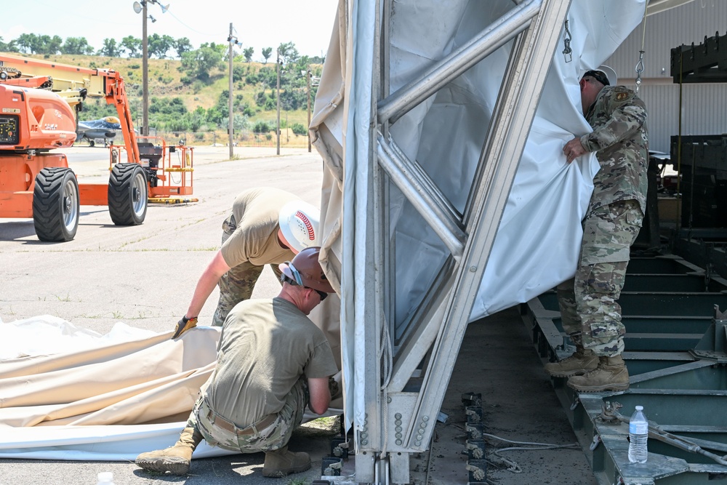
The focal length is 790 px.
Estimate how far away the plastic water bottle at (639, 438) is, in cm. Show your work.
Opposite edges: (639, 405), (637, 463)
Actual size ≈ 25.0 cm
Size in the image = sqrt((639 - 637)^2 + (463 - 405)^2) = 58 px
Distance = focal length * actual size / size in the image = 790 * 25.0 / 58 = 340.5 cm
